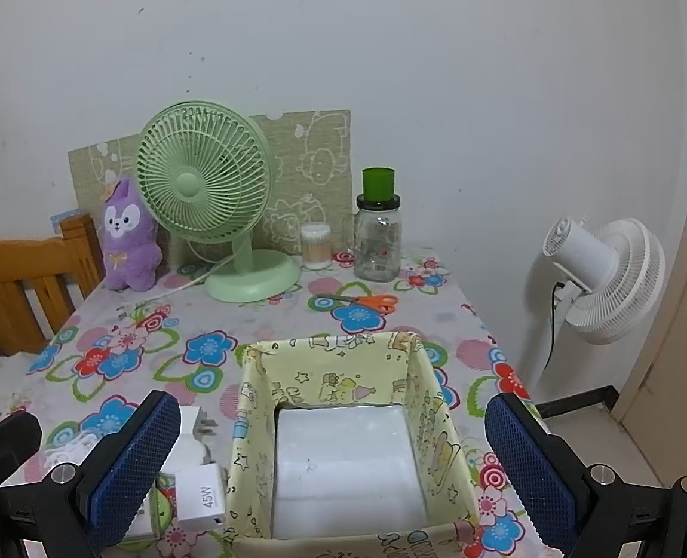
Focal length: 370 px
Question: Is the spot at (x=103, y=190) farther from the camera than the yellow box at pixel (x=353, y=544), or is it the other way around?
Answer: the spot at (x=103, y=190)

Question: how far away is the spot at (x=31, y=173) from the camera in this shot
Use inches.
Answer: 22.7in

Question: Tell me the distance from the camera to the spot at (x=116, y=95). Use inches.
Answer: 21.6in

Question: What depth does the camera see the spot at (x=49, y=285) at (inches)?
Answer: 26.4in

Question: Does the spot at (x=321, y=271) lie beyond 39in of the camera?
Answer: nope

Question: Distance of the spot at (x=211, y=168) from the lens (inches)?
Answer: 17.2in

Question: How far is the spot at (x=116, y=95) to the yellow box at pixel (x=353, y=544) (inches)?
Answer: 30.5in

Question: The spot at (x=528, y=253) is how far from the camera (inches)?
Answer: 31.5in

